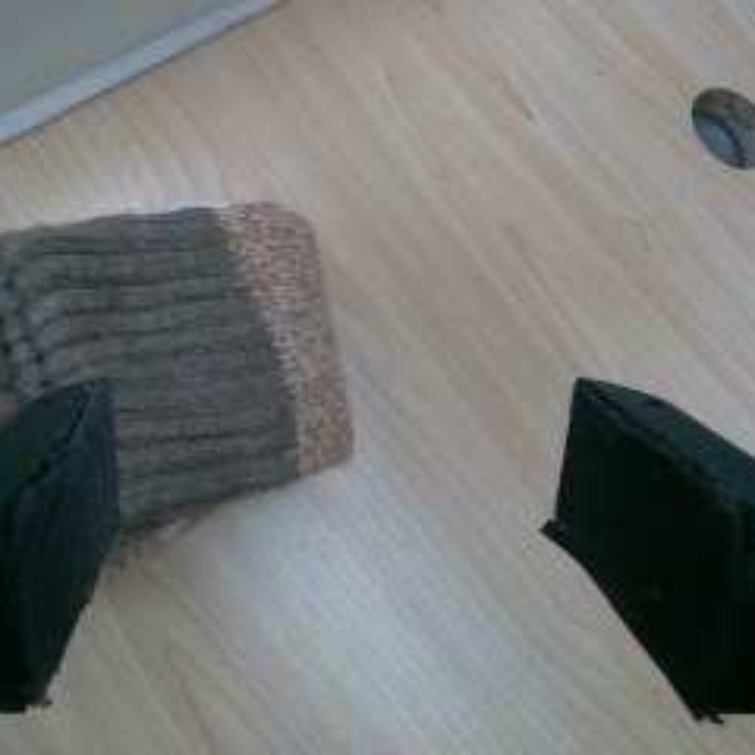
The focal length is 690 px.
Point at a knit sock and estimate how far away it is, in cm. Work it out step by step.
Location: (165, 303)
Edges: (81, 225), (213, 501)
Apparent size = √((213 − 81)² + (501 − 225)²) = 306 px
Actual size ≈ 8.1 cm
Distance = focal length × actual size / apparent size = 690 × 8.1 / 306 = 18.3 cm
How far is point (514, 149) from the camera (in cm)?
32.6
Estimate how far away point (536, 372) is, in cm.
29.6
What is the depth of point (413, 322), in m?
0.29
